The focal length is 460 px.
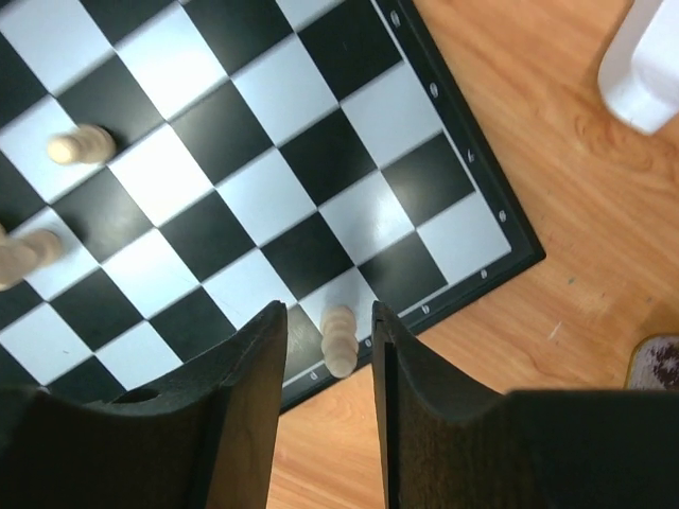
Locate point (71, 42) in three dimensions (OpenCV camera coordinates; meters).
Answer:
(-0.104, -0.082, 0.177)

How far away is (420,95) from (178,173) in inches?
4.18

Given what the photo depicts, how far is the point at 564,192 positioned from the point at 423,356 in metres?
0.162

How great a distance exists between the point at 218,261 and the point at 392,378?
135 mm

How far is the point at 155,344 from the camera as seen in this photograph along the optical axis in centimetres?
21.5

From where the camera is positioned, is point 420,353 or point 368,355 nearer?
point 420,353

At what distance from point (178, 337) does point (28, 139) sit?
4.10 inches

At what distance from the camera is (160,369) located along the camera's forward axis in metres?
0.219

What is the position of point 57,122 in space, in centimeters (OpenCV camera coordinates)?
(-11.4, -5.4, 18.5)

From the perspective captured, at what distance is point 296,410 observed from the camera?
0.812 ft

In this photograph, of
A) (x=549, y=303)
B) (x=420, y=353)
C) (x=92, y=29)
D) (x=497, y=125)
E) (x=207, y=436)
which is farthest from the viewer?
(x=549, y=303)

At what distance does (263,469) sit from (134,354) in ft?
0.446

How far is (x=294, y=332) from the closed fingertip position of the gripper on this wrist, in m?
0.071

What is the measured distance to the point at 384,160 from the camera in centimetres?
19.4

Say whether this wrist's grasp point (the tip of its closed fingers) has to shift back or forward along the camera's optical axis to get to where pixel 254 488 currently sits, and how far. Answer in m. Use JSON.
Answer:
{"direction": "back", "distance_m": 0.054}

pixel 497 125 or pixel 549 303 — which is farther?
pixel 549 303

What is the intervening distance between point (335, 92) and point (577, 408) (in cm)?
17.3

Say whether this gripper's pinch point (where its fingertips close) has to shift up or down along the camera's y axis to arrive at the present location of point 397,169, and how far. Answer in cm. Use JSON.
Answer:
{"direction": "up", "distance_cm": 5.5}

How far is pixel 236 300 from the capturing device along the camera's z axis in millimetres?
210

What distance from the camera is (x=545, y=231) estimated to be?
0.734 ft

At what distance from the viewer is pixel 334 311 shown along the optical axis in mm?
210

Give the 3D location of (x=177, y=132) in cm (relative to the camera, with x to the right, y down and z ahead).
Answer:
(-6.6, -5.0, 18.8)

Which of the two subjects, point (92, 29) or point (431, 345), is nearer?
point (92, 29)

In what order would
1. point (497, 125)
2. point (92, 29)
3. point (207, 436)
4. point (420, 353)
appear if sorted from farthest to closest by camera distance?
point (497, 125) → point (92, 29) → point (420, 353) → point (207, 436)

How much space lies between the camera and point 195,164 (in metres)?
0.192

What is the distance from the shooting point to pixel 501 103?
0.205m

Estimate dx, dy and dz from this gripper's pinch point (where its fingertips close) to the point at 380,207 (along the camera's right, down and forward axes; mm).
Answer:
(21, -39, 51)
